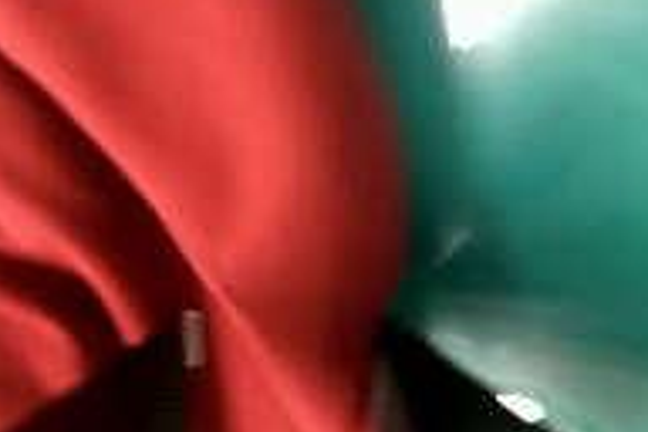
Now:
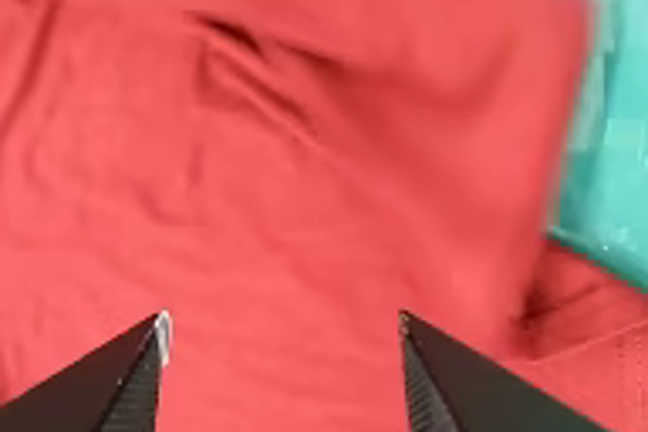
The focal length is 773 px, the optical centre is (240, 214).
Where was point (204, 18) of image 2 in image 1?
out of view
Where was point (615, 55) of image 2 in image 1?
out of view
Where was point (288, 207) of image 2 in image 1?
out of view
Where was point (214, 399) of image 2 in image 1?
out of view
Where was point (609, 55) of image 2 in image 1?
out of view
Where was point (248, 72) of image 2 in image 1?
out of view
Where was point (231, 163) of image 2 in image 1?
out of view
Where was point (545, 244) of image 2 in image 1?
out of view
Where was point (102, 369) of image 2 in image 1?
on the gripper
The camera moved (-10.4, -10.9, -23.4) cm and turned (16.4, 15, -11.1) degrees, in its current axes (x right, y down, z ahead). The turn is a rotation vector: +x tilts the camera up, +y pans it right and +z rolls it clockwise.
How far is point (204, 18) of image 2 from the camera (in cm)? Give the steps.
In image 1: out of view, so can't triangulate
Depth: about 36.1 cm
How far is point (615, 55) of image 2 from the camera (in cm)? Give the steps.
In image 1: out of view, so can't triangulate
Depth: about 30.0 cm
